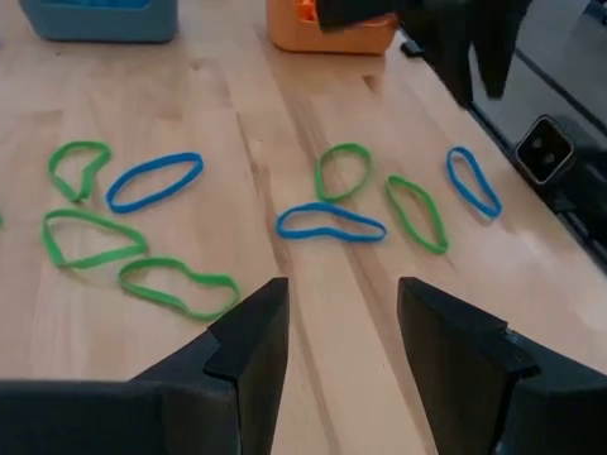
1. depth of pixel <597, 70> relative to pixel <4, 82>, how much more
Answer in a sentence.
Along the optical axis, pixel <597, 70> is offset behind pixel <4, 82> by 80.8 in.
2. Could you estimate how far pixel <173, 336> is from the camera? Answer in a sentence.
In this image, the depth of pixel <173, 336> is roughly 8.9 in.
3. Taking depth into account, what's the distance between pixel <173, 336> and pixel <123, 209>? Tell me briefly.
Going straight from pixel <173, 336> to pixel <123, 209> covers 4.0 in.
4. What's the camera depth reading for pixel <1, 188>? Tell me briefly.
Pixel <1, 188> is at a depth of 11.0 in.
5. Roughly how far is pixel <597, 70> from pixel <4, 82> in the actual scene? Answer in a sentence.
The real-world distance between pixel <597, 70> and pixel <4, 82> is approximately 117.4 in.
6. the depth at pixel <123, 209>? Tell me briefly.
Judging by eye, pixel <123, 209> is 10.9 in from the camera.
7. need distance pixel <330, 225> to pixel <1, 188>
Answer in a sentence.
The real-world distance between pixel <330, 225> and pixel <1, 188> is approximately 8.9 in.
